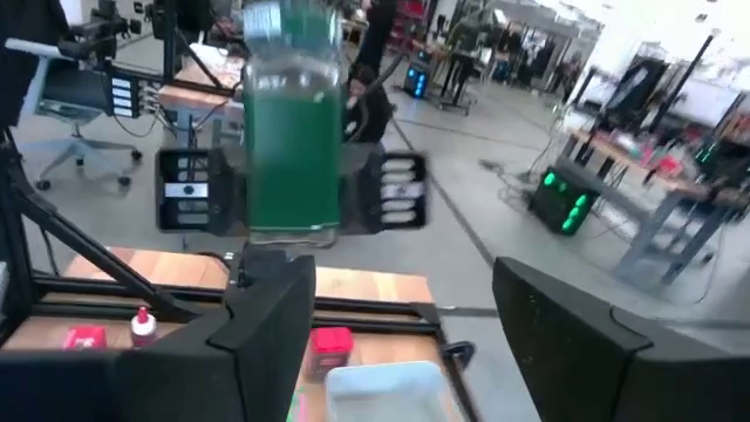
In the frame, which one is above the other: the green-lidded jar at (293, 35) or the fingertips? the green-lidded jar at (293, 35)
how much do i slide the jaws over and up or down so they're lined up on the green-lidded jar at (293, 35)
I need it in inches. left: 1.7 inches, up: 2.7 inches
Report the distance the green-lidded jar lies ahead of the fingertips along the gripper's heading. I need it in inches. 2.9 inches
